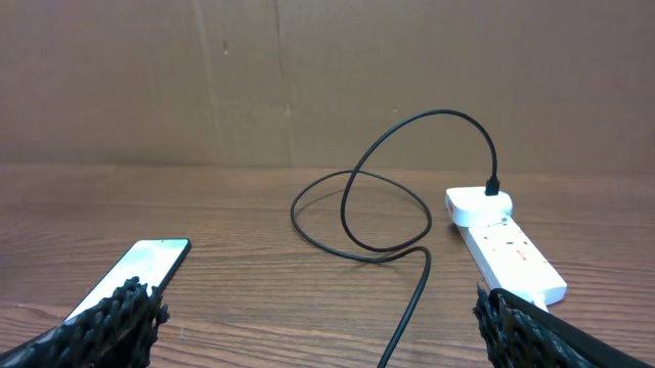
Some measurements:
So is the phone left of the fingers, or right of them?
left
